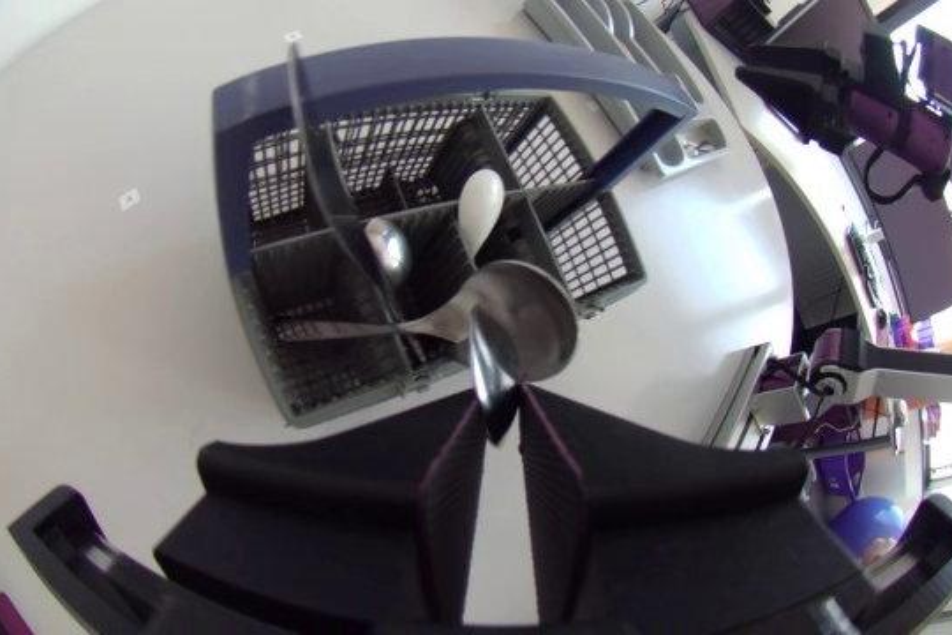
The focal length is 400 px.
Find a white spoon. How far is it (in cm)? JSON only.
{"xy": [480, 198], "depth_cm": 19.2}
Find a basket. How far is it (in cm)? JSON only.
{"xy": [334, 380], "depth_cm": 24.1}
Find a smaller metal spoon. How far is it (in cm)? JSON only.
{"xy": [386, 249], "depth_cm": 17.8}
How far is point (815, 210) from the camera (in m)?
0.916
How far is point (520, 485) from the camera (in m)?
0.285
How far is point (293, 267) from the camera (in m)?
0.184
